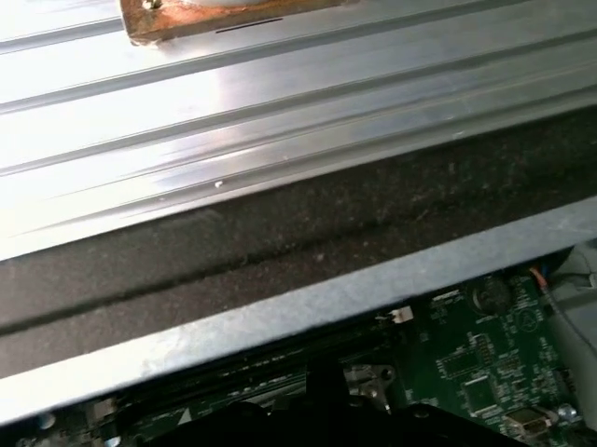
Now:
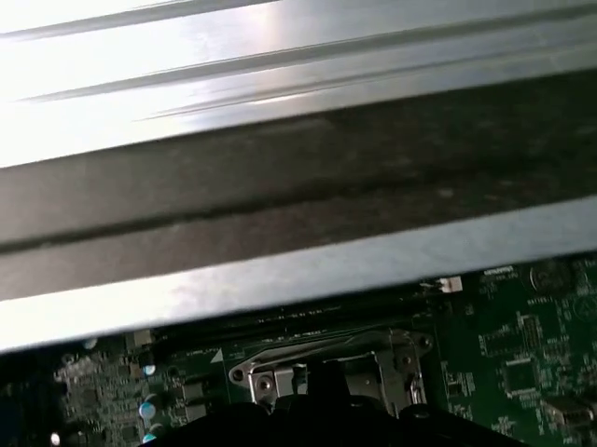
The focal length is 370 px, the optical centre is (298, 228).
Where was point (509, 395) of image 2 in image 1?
[473, 414]
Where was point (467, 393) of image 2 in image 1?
hidden
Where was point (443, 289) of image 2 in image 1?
[395, 320]
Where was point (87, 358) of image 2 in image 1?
[45, 440]
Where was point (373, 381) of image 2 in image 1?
hidden
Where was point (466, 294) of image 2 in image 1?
[419, 322]
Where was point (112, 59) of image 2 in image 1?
[59, 133]
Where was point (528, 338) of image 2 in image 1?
[482, 356]
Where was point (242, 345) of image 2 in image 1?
[208, 401]
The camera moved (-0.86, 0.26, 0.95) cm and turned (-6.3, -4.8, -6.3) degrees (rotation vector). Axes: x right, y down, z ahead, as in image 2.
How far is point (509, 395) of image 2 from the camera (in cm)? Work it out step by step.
Match in image 1: (473, 414)
Lens distortion: small
Corrected for the turn = (473, 414) rotated by (6.3, 4.8, 6.3) degrees = (483, 391)
Parallax in x = 483 - 509 = -26 px
Pixels from centre = 483 - 298 = 185 px
Depth = (focal length · move right - pixels from centre · move ahead) / parallax = (370 · (-0.86) - 185 · 0.95) / (-26) = (-318.2 - 175.75) / (-26) = -493.95 / (-26) = 19.0 cm
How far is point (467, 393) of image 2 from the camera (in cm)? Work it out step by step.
Match in image 1: hidden, so can't triangulate
Estimated depth ≈ 18.4 cm
